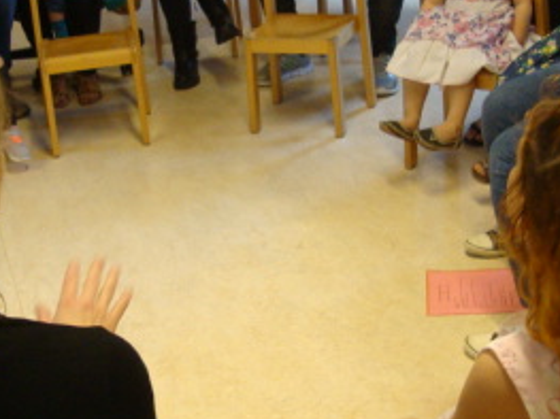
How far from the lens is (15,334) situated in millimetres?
1081

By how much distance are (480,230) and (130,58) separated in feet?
4.58

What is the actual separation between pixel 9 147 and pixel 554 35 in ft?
5.94

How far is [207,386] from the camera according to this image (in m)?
2.65

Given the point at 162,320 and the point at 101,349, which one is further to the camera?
the point at 162,320

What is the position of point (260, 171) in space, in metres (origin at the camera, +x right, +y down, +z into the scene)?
(-0.06, -0.12, 3.77)

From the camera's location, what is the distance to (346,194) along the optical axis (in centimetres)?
355

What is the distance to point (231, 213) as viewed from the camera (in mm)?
3492

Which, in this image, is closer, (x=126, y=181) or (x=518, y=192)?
(x=518, y=192)

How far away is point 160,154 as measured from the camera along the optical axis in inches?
156

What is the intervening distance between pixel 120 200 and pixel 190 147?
438 millimetres

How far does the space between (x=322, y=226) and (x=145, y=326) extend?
2.19 ft

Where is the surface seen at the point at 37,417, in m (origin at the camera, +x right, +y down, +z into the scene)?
(-0.21, 0.18, 1.04)

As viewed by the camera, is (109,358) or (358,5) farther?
(358,5)

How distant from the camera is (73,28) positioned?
4.61 m

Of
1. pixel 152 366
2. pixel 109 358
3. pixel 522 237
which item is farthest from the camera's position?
pixel 152 366

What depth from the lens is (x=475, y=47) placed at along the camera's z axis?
3544mm

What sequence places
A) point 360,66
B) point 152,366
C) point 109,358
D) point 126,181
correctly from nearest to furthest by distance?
point 109,358
point 152,366
point 126,181
point 360,66

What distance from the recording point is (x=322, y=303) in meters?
2.95

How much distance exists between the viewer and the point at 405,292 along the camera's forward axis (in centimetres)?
297

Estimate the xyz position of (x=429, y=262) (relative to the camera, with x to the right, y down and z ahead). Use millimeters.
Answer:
(380, 136, 3114)

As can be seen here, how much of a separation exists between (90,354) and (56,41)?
10.7 feet

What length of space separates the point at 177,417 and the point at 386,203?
1162mm
